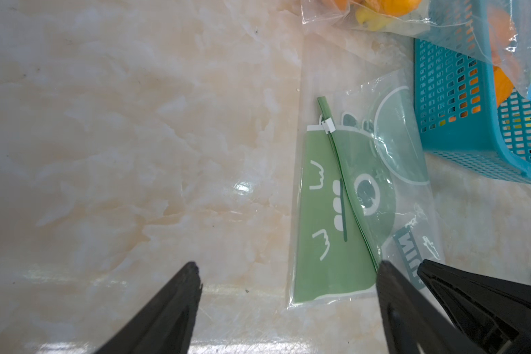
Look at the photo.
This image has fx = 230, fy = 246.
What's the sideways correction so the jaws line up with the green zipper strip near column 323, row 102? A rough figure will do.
The off-center distance of the green zipper strip near column 323, row 102 from the gripper centerline is 4 cm to the right.
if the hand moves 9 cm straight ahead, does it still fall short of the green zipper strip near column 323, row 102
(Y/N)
Y.
